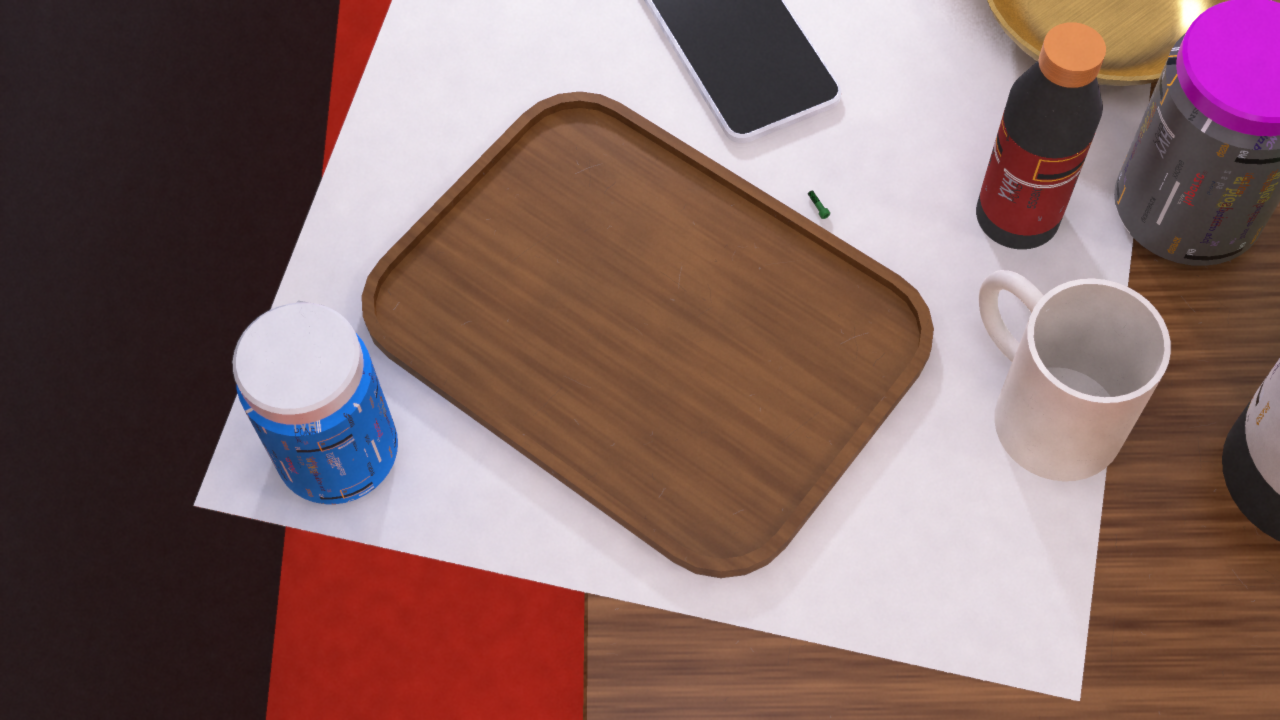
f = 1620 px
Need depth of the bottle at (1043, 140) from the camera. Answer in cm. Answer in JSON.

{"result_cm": 82.3}

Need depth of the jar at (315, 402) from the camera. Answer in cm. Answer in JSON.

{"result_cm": 75.5}

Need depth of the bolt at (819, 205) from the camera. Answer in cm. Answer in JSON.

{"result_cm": 92.4}

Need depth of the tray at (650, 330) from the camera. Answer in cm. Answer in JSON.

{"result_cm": 89.1}

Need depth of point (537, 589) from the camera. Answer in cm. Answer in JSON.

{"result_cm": 165.4}

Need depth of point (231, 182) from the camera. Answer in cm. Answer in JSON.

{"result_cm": 149.9}

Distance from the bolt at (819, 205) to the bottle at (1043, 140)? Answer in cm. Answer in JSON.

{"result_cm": 14.6}

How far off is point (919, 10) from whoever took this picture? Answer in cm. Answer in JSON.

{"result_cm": 99.5}

